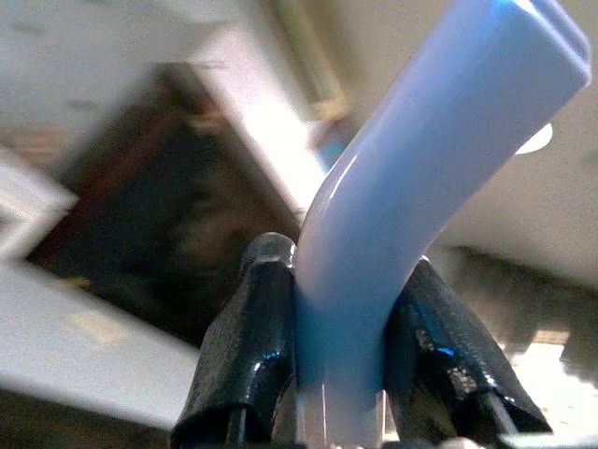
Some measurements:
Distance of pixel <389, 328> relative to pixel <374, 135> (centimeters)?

3.7 cm.

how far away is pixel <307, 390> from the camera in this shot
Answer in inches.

3.1 in.

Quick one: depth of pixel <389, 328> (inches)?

2.9 in.

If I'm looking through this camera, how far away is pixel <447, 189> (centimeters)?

6.3 cm.

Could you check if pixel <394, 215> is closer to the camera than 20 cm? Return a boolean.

True

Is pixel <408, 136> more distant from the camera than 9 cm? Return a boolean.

False

